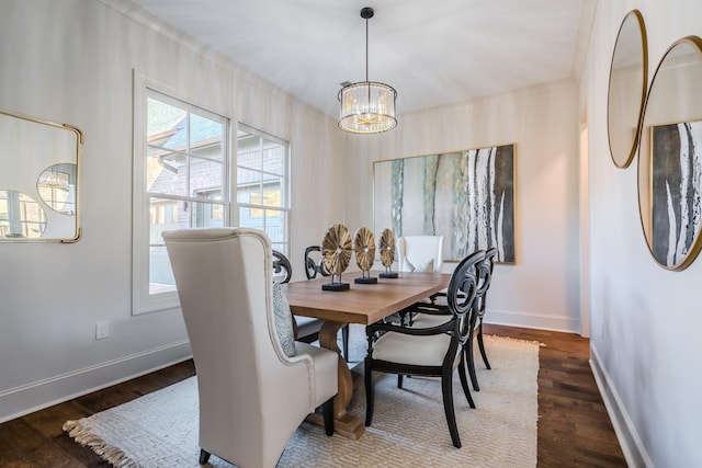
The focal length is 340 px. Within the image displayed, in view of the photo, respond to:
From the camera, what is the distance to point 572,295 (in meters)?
3.59

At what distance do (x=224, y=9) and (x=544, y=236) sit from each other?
12.1 feet

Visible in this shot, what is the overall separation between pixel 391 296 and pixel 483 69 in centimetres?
280

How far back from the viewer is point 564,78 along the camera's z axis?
3.61 meters

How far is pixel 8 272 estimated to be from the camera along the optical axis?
1908mm

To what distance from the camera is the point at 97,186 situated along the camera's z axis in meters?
2.29

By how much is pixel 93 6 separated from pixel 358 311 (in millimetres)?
2702

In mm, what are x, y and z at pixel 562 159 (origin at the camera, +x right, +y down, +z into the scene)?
(2264, -800, 3652)

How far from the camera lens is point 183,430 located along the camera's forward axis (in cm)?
175

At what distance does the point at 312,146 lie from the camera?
443 centimetres

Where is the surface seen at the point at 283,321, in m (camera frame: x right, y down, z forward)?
(-0.27, 0.35, 1.35)

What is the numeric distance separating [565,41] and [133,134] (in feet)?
11.7

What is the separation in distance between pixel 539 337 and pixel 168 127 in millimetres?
3939

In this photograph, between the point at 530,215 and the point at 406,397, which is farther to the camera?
the point at 530,215

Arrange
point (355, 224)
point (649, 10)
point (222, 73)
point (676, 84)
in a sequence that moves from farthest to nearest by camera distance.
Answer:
point (355, 224), point (222, 73), point (649, 10), point (676, 84)

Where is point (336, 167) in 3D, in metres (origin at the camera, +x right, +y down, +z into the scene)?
(-0.21, -0.95, 4.86)

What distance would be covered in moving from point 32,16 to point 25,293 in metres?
1.63

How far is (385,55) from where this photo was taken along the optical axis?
3.16 m

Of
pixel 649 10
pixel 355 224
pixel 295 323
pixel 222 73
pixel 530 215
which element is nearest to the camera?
pixel 649 10

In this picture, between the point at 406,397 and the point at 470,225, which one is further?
the point at 470,225

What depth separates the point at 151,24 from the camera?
260 centimetres

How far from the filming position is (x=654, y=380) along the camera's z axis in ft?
4.33

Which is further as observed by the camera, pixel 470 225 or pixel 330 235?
pixel 470 225
